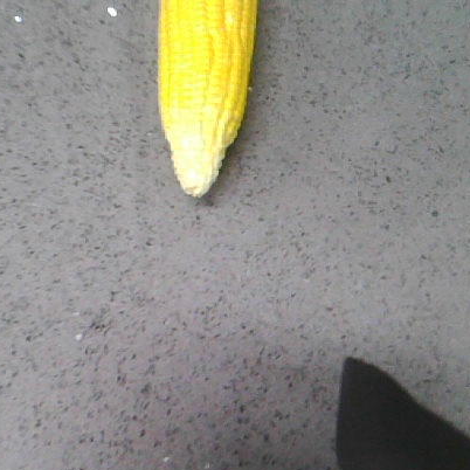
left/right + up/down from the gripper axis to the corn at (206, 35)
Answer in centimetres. Right 2.1cm / up 7.7cm.
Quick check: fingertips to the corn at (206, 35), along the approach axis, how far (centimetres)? 18.9cm.
